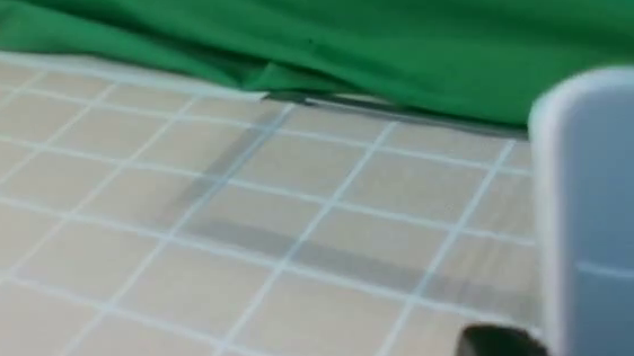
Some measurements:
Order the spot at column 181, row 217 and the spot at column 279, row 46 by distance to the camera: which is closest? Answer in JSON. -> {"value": "spot at column 181, row 217"}
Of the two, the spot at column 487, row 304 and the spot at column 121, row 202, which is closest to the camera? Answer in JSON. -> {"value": "spot at column 487, row 304"}
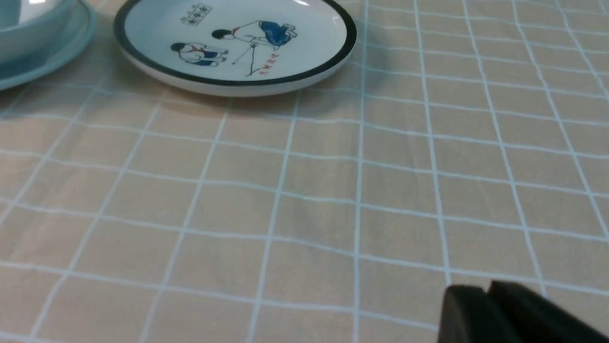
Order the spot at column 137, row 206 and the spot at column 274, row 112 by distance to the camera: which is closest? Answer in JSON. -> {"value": "spot at column 137, row 206"}
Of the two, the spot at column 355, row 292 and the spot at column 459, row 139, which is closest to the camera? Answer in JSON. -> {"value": "spot at column 355, row 292"}
